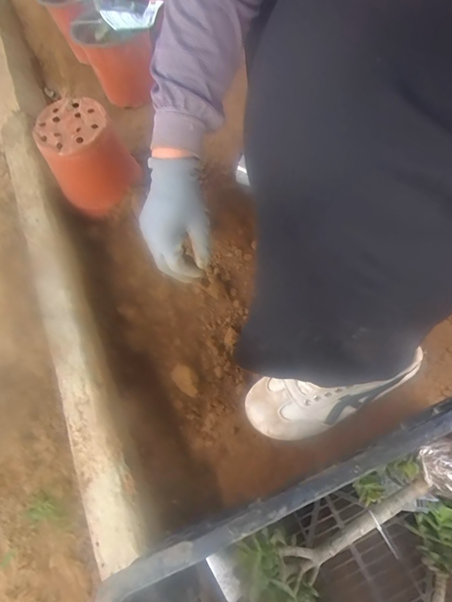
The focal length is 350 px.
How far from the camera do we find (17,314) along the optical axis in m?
0.649

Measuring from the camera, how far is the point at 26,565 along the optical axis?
47.9 cm

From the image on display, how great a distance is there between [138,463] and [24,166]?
0.572m

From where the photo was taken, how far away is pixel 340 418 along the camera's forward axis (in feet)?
1.493

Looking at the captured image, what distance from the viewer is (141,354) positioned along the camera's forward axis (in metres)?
0.523

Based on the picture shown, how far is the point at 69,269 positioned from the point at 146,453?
311mm

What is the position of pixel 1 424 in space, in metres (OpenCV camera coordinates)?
(-0.368, 0.202, 0.577)

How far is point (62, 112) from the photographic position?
0.565 metres

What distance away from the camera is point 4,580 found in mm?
472

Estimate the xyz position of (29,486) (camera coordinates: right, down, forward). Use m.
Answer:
(-0.290, 0.275, 0.520)

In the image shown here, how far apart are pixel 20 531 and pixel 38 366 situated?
0.809 ft

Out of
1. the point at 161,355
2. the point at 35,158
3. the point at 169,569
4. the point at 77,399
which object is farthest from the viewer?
the point at 35,158

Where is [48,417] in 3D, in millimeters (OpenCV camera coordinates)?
(-289, 190, 574)

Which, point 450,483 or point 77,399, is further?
point 77,399

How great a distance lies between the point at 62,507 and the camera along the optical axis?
0.512 m

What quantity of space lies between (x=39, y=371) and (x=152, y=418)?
268 millimetres

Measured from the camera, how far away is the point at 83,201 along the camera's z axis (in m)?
0.592

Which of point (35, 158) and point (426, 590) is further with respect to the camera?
point (35, 158)

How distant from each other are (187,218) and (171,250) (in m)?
0.041

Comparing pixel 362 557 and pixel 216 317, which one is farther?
pixel 216 317

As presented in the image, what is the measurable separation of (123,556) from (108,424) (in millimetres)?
146

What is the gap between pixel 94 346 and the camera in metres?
0.509

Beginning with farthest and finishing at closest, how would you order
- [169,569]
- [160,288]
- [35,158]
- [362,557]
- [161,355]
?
[35,158] > [160,288] > [161,355] > [362,557] > [169,569]
